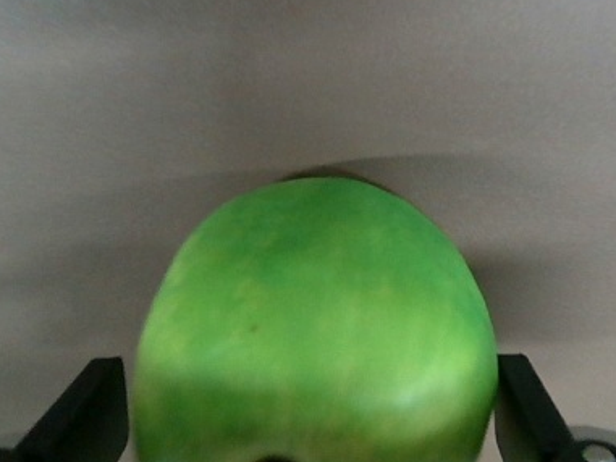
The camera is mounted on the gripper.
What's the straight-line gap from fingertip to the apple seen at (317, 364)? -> Approximately 2.2 in.
